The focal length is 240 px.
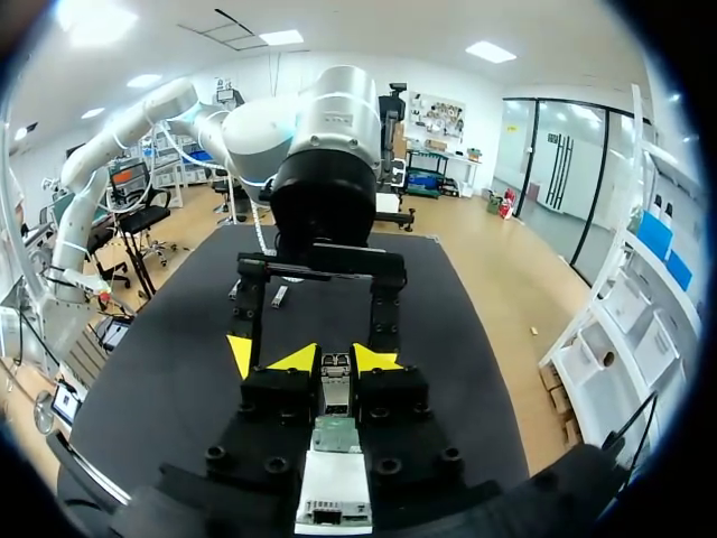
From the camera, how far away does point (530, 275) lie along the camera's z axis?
185.9 cm

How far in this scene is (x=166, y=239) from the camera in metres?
2.136

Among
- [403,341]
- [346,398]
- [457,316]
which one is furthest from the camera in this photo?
[457,316]

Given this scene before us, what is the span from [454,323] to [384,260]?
305 mm

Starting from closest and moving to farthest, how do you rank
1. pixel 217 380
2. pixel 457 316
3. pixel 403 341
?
pixel 217 380 < pixel 403 341 < pixel 457 316

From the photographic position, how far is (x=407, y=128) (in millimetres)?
3424

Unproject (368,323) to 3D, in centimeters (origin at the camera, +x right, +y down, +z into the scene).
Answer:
(4.2, 10.7, 39.5)

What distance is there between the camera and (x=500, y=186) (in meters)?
3.737

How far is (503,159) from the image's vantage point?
3.497 meters

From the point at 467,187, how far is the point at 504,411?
4.362m

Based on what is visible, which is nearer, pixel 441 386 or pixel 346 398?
pixel 346 398

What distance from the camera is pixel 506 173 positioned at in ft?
11.424

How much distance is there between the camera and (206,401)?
23.9cm

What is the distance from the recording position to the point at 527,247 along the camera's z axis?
2380 mm

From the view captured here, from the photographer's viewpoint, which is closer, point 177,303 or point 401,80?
point 177,303

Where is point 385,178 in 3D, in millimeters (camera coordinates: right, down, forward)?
(439, -850, 2324)

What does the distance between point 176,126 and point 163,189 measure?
1.891m

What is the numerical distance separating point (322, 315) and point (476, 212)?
3622 mm

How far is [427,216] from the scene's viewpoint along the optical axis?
2849 mm

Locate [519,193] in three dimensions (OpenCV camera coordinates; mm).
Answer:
(3154, -1212, 3260)

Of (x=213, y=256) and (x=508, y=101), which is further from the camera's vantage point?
(x=508, y=101)

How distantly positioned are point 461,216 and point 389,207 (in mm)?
1331

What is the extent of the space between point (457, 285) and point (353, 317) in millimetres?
262
